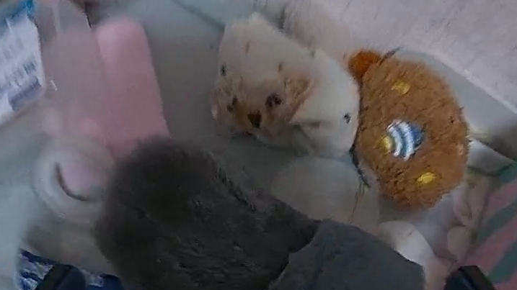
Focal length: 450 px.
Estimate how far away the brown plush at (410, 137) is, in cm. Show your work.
Physical span: about 6.5 cm
Edge pixels: (405, 59), (416, 208)
Span in the image = sqrt((416 - 405)^2 + (208 - 59)^2) = 149 px
Distance from the camera = focal length * physical span / span in the image = 450 * 6.5 / 149 = 19.6 cm
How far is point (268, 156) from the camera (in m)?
0.203
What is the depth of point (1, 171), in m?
0.178
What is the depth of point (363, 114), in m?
0.184
